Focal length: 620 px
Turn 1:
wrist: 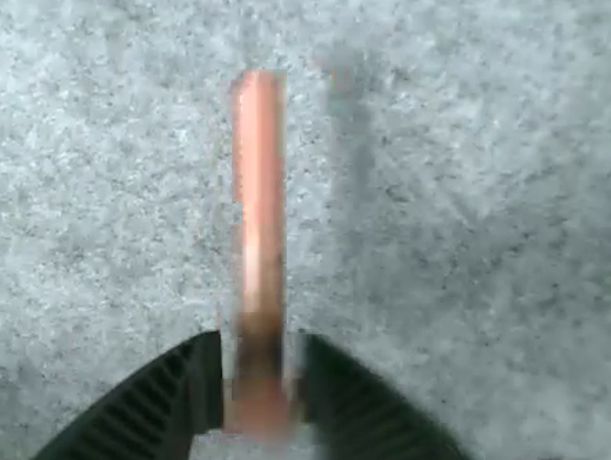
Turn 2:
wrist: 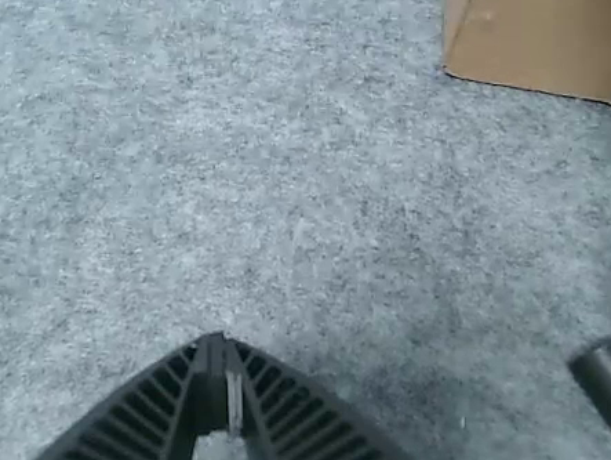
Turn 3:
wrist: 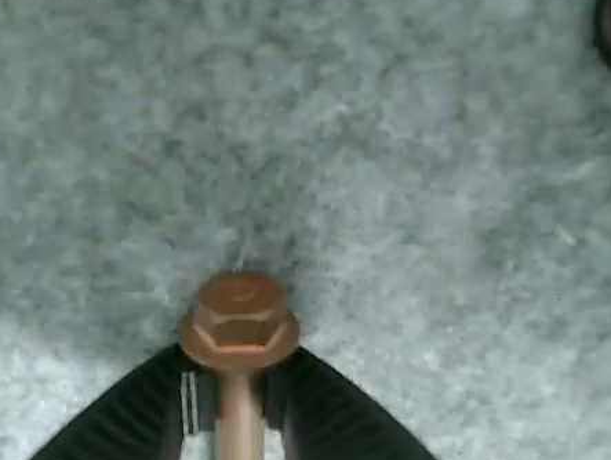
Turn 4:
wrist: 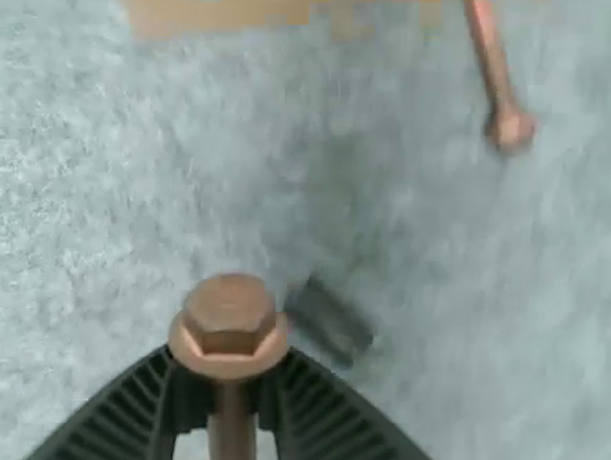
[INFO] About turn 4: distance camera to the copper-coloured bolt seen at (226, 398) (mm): 116
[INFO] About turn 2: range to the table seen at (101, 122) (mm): 224
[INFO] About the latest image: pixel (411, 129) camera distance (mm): 268
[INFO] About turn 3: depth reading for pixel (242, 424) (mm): 114
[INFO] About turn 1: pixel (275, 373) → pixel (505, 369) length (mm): 87
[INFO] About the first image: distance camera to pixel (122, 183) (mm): 152
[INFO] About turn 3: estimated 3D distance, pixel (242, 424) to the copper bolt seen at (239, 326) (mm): 23
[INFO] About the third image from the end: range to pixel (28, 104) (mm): 225
